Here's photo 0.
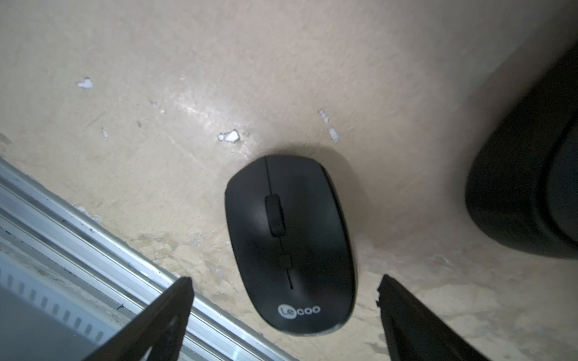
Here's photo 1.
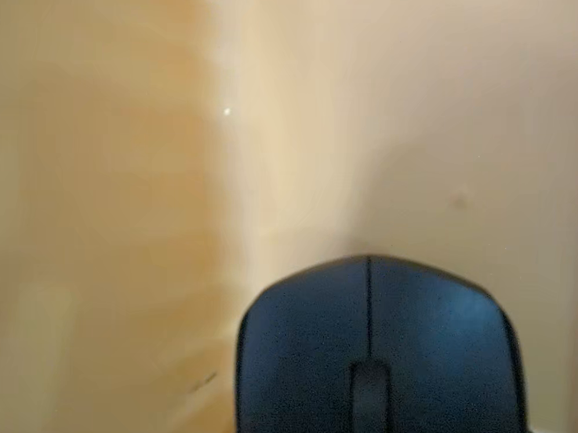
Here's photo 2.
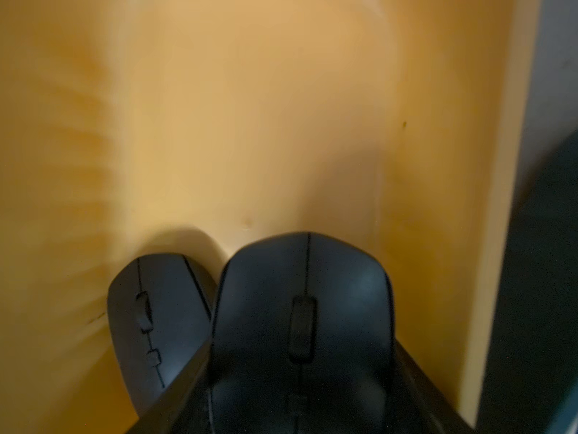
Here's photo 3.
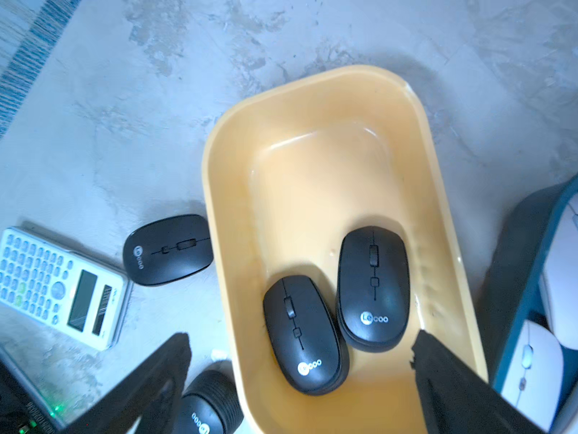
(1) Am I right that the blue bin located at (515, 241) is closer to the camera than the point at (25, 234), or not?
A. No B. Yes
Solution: B.
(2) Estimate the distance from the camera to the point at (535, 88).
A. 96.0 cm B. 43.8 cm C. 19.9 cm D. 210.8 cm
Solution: C.
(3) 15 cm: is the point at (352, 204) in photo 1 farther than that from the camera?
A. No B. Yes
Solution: A.
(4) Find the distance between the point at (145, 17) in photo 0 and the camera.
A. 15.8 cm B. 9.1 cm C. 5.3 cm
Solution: B.
